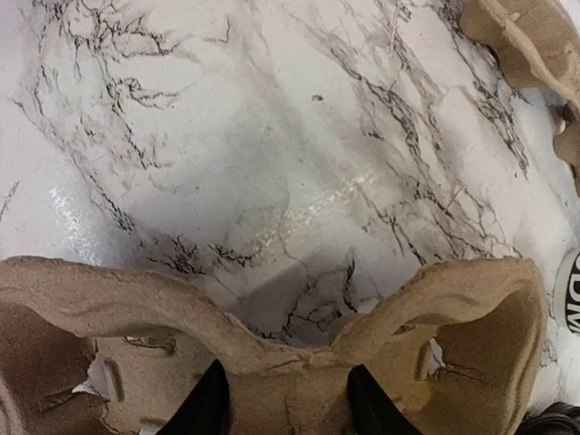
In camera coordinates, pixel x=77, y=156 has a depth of 11.7 cm.
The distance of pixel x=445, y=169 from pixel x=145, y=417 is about 18.3 cm.
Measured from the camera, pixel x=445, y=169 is 14.4 cm away.
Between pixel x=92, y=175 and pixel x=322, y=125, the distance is 10.4 cm.
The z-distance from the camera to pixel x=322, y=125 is 13.5 cm.
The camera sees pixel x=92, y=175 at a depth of 11.8 cm.
